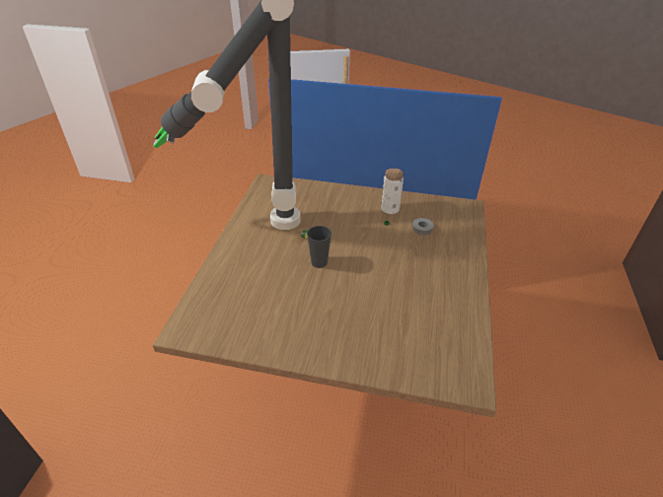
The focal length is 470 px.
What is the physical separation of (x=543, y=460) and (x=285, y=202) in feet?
4.28

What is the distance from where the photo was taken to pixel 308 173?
2027mm

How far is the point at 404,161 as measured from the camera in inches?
74.75

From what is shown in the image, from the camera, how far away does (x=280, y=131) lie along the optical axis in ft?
4.36

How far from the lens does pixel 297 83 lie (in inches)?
70.09

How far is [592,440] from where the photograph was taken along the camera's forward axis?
1785 millimetres

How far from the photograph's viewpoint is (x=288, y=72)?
4.046 ft

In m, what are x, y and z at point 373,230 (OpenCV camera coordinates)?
(0.135, -0.059, 1.540)

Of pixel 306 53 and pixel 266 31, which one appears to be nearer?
pixel 266 31

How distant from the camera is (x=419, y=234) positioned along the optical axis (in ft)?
5.00

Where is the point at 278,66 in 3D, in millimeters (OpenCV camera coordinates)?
(-135, -466, 1211)

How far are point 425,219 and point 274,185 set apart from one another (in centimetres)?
50.1

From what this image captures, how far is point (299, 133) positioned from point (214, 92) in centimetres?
80.3

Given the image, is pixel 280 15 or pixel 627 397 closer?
pixel 280 15

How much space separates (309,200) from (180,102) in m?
0.59

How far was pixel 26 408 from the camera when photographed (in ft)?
6.05

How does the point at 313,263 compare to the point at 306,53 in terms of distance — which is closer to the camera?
the point at 313,263
